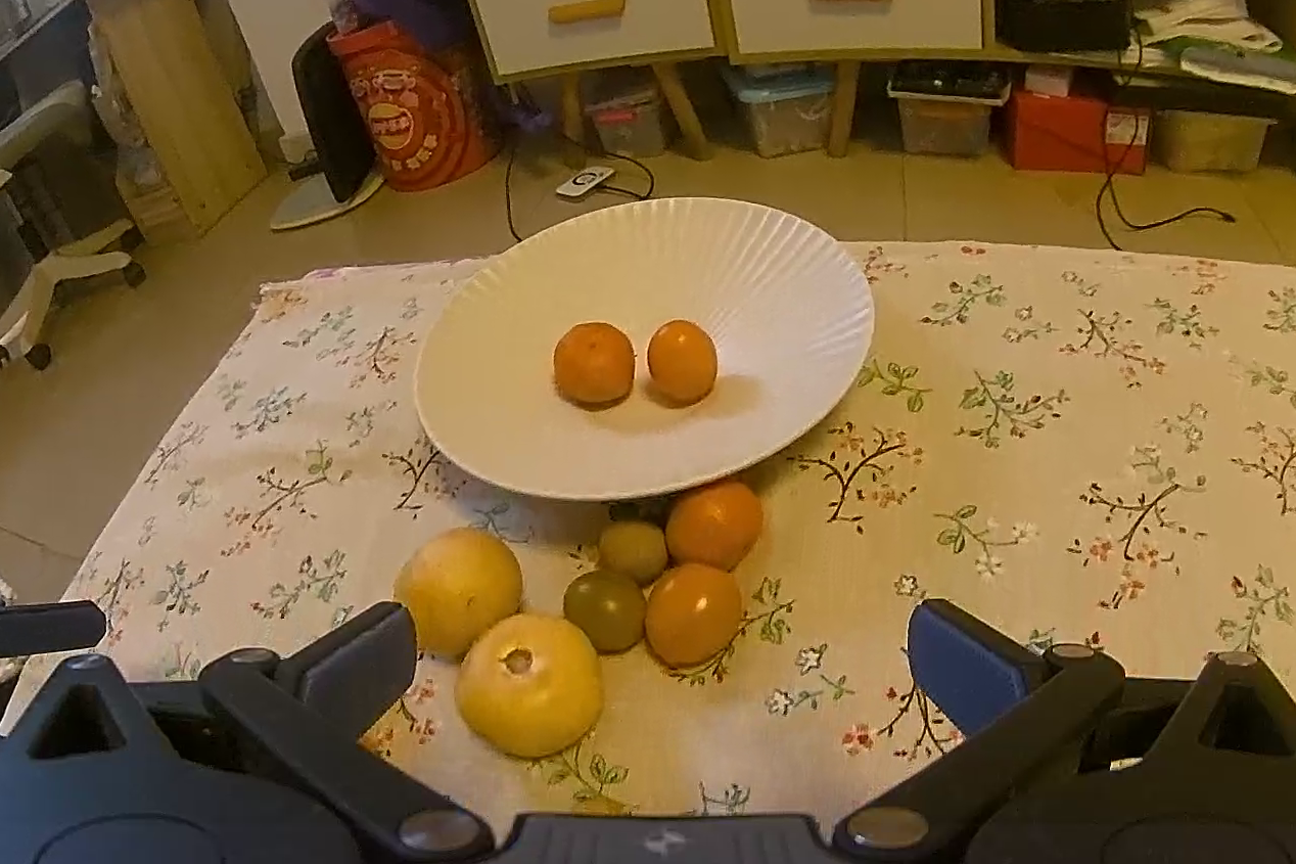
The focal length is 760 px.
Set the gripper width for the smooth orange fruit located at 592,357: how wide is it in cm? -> about 4 centimeters
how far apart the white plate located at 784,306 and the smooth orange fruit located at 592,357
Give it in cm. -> about 10 centimeters
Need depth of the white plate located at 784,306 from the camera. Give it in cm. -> about 36 centimeters
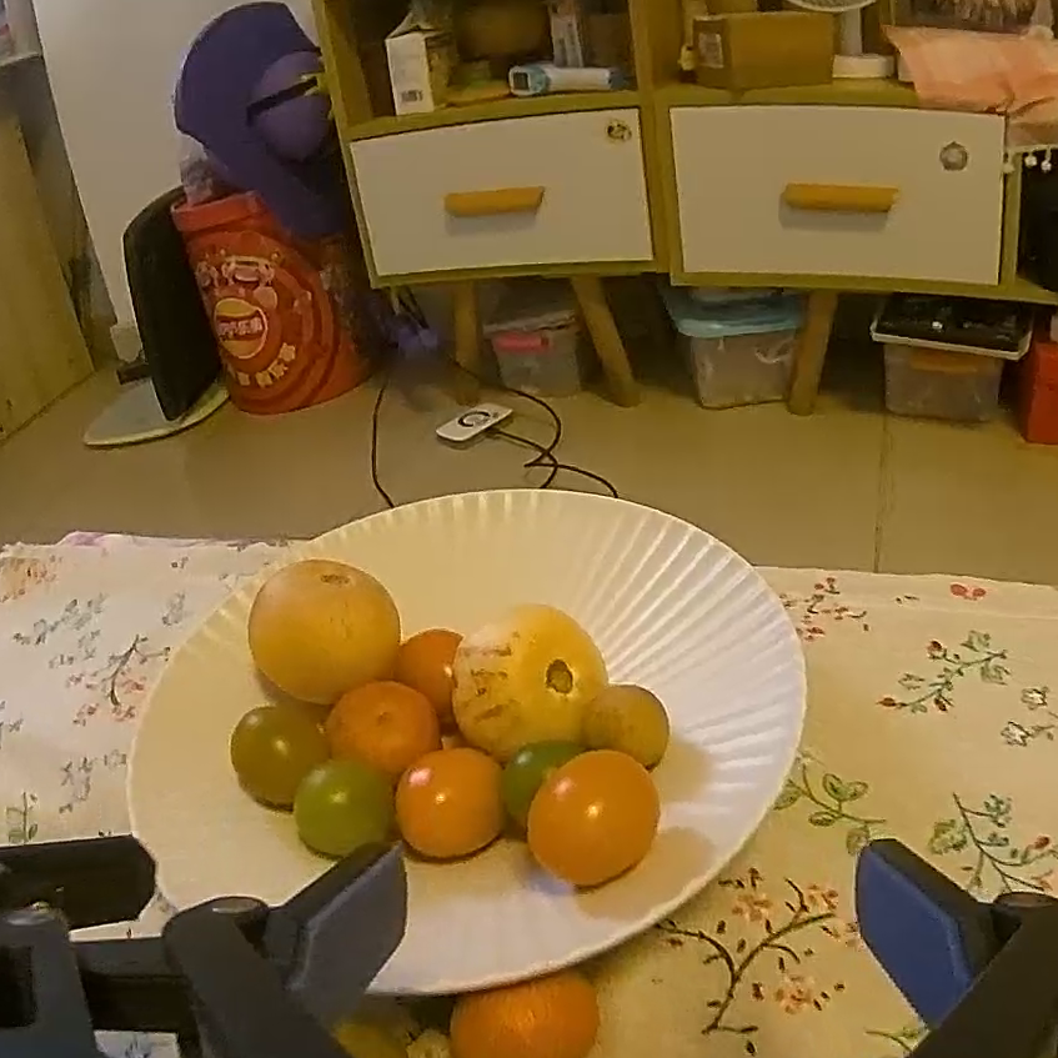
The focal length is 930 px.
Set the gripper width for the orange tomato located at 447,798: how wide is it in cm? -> about 3 centimeters
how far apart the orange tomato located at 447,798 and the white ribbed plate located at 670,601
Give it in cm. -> about 11 centimeters
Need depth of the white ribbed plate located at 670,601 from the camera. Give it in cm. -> about 32 centimeters
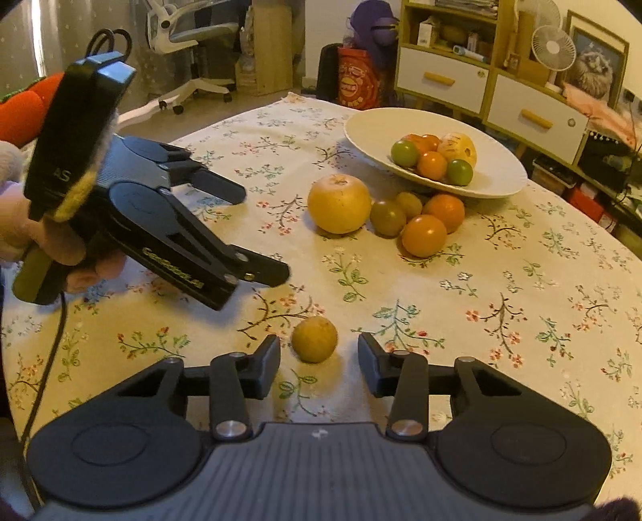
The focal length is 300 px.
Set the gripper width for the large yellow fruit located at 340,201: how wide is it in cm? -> about 5 centimeters
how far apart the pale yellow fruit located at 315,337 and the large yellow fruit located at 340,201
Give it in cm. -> about 11 centimeters
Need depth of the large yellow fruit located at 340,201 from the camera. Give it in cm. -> about 22 centimeters
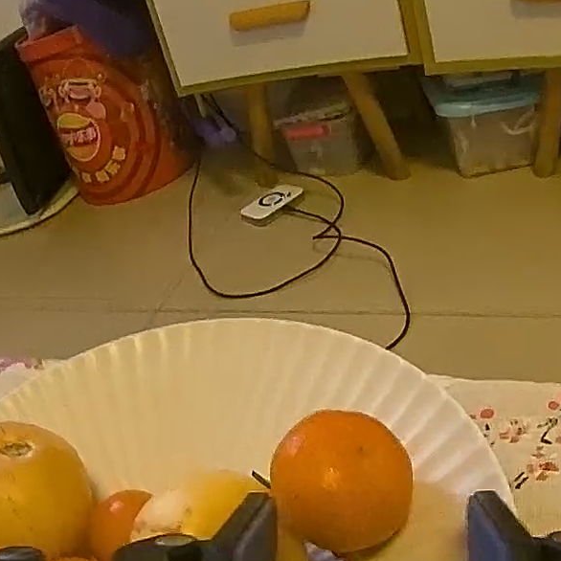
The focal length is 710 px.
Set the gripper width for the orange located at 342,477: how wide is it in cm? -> about 4 centimeters
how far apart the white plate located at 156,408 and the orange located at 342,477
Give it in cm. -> about 10 centimeters
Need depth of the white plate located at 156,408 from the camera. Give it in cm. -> about 25 centimeters
